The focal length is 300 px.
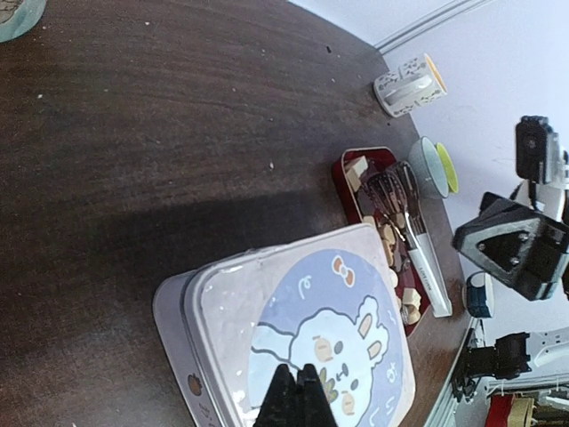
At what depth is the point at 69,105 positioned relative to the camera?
0.491 ft

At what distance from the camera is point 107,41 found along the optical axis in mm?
175

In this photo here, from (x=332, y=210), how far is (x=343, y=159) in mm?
71

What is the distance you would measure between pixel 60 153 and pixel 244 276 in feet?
0.448

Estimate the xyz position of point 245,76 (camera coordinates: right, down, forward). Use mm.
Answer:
(-47, -148, 277)

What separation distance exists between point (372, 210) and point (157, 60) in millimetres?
277

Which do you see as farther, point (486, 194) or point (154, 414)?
point (486, 194)

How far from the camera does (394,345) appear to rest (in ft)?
0.728

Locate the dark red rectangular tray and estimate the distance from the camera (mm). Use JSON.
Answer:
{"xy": [340, 176], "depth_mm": 323}

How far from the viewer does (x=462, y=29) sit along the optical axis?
55.2 cm

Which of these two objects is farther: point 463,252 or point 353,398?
point 463,252

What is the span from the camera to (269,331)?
0.480ft

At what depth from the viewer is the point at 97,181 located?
0.516ft

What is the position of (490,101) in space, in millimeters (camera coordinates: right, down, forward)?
(469, -285, 564)

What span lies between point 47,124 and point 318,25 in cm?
46.0

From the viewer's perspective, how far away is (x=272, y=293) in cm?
15.5

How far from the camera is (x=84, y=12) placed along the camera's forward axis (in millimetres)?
162

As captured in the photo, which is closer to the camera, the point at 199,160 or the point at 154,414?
the point at 154,414
